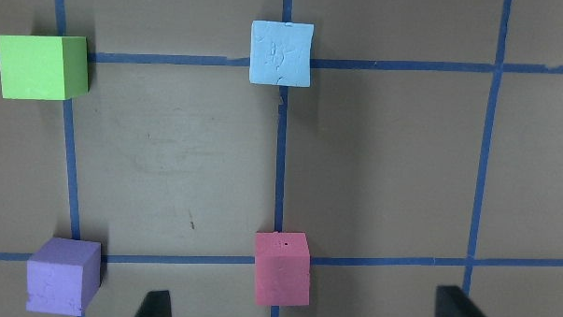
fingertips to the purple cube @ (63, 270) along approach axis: 11 inches
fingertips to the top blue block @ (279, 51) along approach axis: 11 inches
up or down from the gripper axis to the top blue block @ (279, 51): up
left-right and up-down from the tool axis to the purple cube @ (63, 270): left by 9 inches and down by 4 inches
